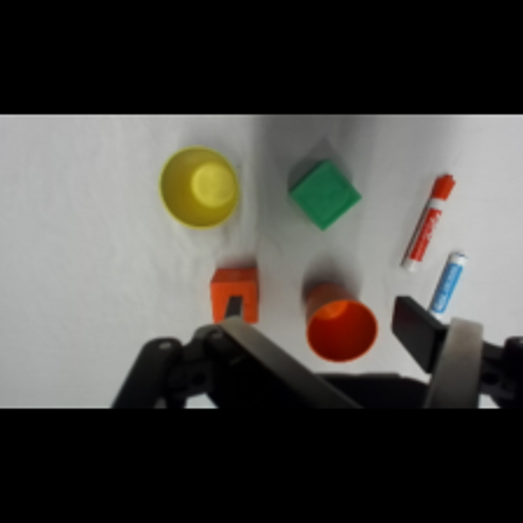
If the picture were rotated 270 degrees clockwise, would the orange cup near x=339, y=325 appear below or above the blue-and-white marker near x=447, y=281?
=> Below.
If the green cube near x=323, y=192 were pushed sideways until it fit snugly against the blue-and-white marker near x=447, y=281, which way would it travel in the photo, left or right?
=> Right.
If a robot misplaced the red-and-white marker near x=428, y=220 onto the yellow cup near x=199, y=187's location, which direction in the image fixes it, left or right?
=> Right.
Does a push to the right in the image carry the red-and-white marker near x=428, y=220 away from or toward the green cube near x=323, y=192?
=> Away from.
